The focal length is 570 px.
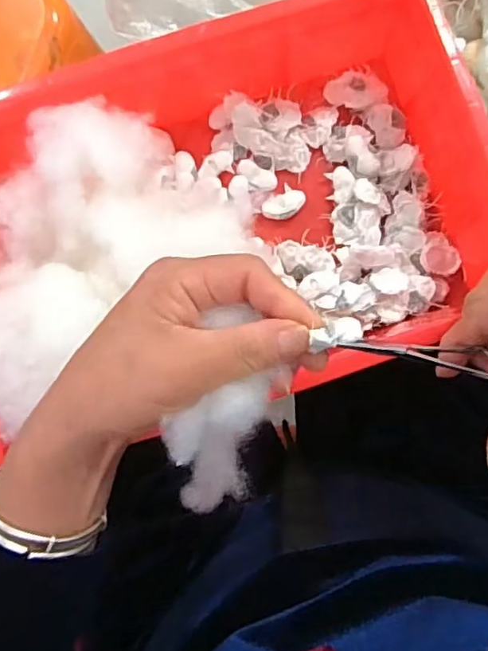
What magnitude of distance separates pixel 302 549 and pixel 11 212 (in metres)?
0.296

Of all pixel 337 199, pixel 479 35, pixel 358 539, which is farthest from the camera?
pixel 479 35

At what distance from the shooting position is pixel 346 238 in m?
0.434

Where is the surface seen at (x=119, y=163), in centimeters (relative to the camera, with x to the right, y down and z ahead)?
(-8.3, -10.8, 37.4)

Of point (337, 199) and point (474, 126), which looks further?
point (337, 199)

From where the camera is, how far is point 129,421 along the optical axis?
0.259 metres

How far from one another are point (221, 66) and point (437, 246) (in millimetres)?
212

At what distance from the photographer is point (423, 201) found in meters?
0.424

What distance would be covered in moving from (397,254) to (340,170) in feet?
0.266

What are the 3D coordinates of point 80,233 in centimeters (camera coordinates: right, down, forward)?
(-10.9, -6.3, 38.3)

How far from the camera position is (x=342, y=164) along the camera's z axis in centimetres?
43.9

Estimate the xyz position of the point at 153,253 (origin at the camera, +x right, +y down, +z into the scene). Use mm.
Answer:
(-59, -48, 372)

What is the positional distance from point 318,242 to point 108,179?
0.533 ft

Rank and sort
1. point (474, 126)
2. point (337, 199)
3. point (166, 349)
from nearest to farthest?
point (166, 349), point (474, 126), point (337, 199)

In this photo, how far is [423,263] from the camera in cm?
42.1

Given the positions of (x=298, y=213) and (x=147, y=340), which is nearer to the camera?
(x=147, y=340)

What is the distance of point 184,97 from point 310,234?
0.483 ft

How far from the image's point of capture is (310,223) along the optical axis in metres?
0.438

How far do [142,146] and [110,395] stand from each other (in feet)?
0.661

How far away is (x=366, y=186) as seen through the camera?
425mm

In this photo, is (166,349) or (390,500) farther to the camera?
(390,500)

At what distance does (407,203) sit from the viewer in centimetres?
42.5

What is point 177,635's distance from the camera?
39.0 cm
